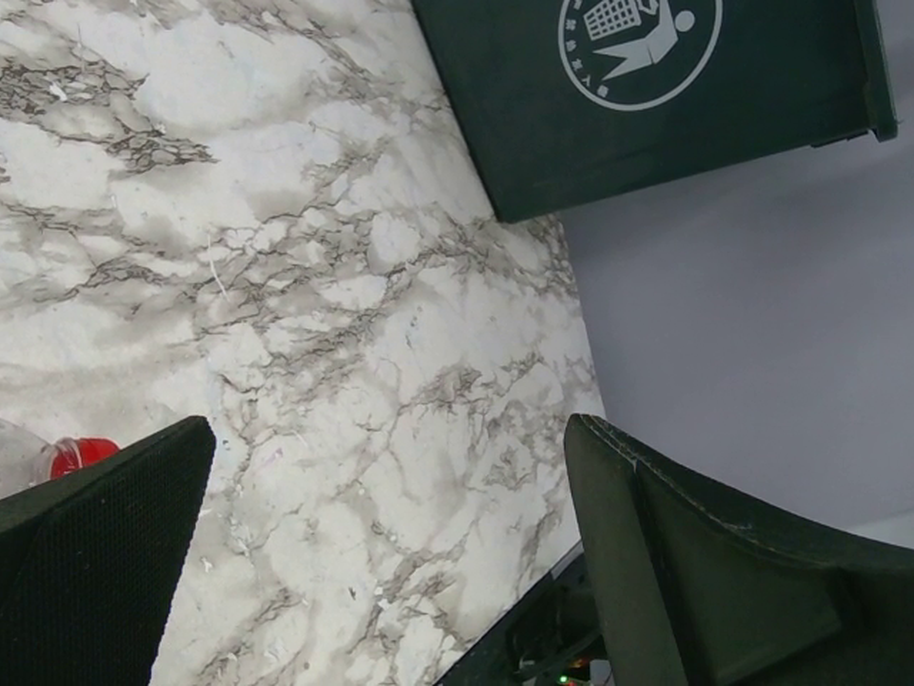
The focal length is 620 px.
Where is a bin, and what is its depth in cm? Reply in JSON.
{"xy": [619, 96], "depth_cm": 54.2}
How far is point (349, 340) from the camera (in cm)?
44.4
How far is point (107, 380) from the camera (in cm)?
29.8
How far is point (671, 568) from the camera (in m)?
0.092
